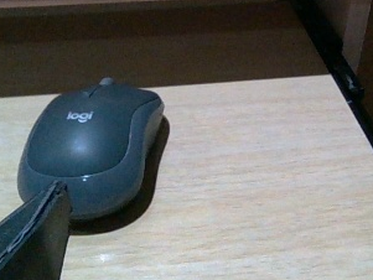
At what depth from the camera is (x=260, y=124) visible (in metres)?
0.272

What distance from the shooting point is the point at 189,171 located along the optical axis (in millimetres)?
244

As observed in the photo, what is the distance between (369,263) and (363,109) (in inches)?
4.44

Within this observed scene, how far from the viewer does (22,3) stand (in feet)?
0.896

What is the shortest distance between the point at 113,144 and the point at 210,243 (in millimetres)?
57

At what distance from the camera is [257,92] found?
297 mm

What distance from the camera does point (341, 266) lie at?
19.3 centimetres

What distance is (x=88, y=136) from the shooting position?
210mm

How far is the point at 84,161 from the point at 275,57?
0.173 metres

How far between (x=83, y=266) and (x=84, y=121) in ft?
0.193

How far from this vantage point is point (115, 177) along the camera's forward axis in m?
0.206

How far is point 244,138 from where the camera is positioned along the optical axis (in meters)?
0.263

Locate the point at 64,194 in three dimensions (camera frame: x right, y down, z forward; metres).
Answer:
(-0.024, 0.011, 0.103)

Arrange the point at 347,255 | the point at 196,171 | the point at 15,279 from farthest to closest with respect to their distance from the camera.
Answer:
the point at 196,171 → the point at 347,255 → the point at 15,279

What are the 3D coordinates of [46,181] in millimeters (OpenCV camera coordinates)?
(-55, 16, 203)

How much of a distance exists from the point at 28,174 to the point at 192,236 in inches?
2.83

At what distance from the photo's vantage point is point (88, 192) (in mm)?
202

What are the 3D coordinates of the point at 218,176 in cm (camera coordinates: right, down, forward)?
(1.6, 1.7, 23.9)

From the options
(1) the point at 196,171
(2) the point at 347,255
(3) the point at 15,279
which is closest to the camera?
(3) the point at 15,279

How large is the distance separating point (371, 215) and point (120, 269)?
4.25 inches

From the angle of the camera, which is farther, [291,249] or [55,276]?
[291,249]

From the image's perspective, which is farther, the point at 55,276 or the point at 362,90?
the point at 362,90

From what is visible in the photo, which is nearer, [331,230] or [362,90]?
[331,230]
